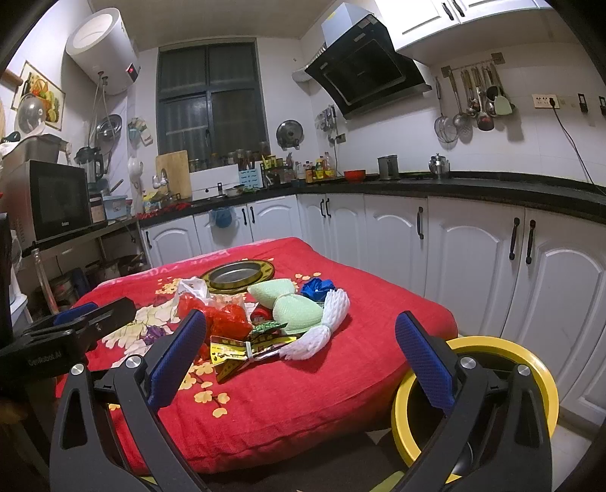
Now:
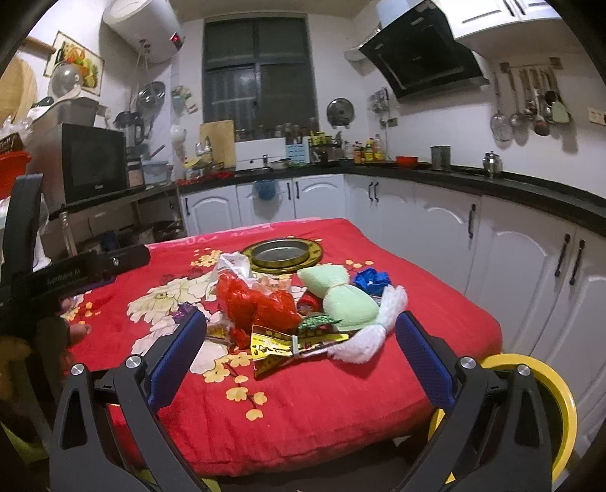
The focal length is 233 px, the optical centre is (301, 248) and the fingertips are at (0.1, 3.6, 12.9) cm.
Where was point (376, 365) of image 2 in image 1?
[324, 360]
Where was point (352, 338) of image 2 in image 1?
[299, 339]
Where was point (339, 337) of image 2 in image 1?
[288, 339]
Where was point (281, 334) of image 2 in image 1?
[236, 342]
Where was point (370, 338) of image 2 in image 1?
[314, 336]
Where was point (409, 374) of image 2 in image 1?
[359, 365]
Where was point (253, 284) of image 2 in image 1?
[209, 301]
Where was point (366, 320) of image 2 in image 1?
[313, 323]
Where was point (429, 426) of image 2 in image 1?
[392, 412]
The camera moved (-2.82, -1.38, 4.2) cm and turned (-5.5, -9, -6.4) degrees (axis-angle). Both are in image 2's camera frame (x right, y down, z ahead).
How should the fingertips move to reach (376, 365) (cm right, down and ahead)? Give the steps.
In image 1: (324, 360)
Lens distortion: too large to triangulate
Estimated depth ≈ 23.7 cm
Right of the camera ≈ 8.7 cm
Down from the camera ≈ 13.6 cm
From the fingertips = (right, down, depth) - fingertips = (8.7, 13.6, 23.7) - (0.1, 3.6, 12.9) = (8.6, 10.0, 10.8) cm
If I closed now, would that point be between the fingertips? no
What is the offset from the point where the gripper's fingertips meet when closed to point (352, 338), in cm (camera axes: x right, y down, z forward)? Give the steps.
In image 1: (299, 339)
Lens distortion: too large to triangulate
Estimated depth ≈ 25.3 cm
Right of the camera ≈ 6.0 cm
Down from the camera ≈ 10.5 cm
From the fingertips = (right, down, depth) - fingertips = (6.0, 10.5, 25.3) - (0.1, 3.6, 12.9) = (5.9, 6.9, 12.4) cm
If I closed now, would that point be between the fingertips? no
